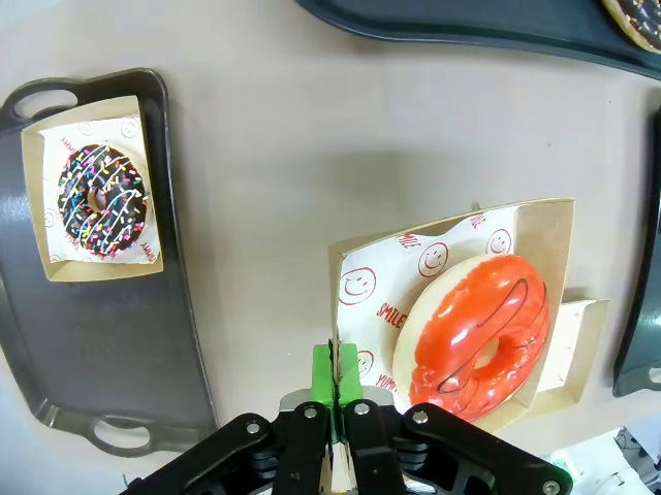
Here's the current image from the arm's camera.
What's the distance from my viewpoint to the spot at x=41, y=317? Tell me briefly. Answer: Close to 33.2 cm.
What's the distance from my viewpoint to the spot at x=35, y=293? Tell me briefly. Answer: Close to 32.4 cm.
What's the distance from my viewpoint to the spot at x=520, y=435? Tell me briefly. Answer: Close to 39.8 cm.
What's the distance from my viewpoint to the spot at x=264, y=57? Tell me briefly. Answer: Close to 27.1 cm.
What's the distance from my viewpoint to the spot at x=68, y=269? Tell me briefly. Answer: Close to 29.1 cm.
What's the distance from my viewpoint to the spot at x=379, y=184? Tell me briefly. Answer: Close to 30.4 cm.
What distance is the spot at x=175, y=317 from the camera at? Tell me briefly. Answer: I'd estimate 33.2 cm.
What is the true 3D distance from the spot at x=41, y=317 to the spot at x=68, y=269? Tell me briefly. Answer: Estimated: 10.9 cm.
